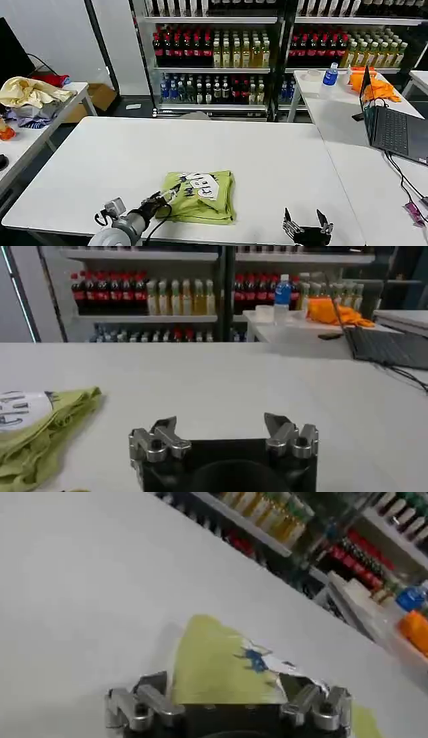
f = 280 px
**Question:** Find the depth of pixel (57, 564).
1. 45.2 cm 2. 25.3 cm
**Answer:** 2

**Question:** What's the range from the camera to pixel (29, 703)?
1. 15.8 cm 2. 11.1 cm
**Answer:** 1

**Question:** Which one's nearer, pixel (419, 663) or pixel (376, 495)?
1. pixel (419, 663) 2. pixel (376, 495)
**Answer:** 1

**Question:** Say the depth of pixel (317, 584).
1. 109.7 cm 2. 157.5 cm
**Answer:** 2

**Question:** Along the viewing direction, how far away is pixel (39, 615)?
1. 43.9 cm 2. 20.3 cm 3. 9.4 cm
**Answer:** 2

